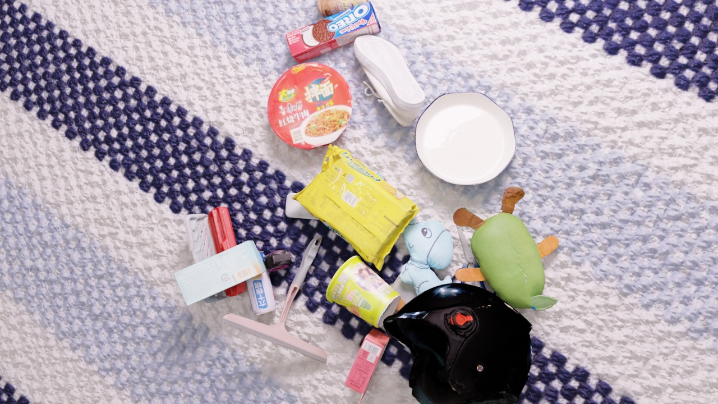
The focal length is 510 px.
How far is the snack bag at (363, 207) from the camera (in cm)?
107.7
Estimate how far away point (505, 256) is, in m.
0.982
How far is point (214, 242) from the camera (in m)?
1.089
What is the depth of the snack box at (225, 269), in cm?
107.8
